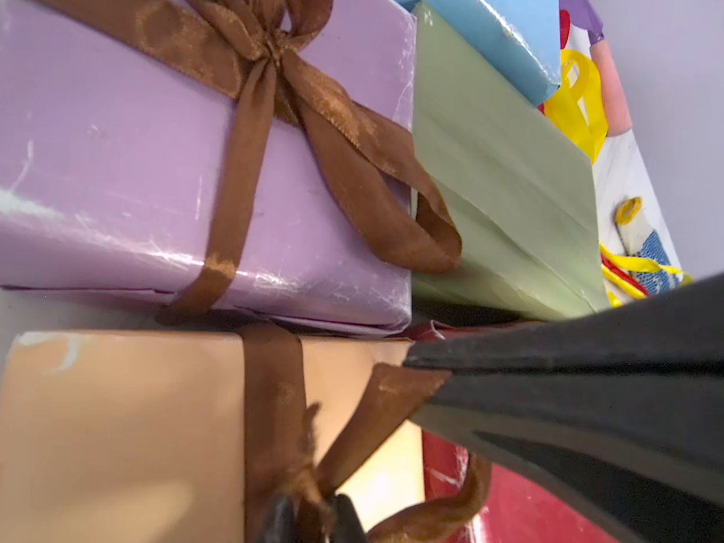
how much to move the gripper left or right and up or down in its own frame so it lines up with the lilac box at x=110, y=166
Left 5.0 cm, then up 7.2 cm.
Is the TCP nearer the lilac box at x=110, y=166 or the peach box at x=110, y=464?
The peach box.
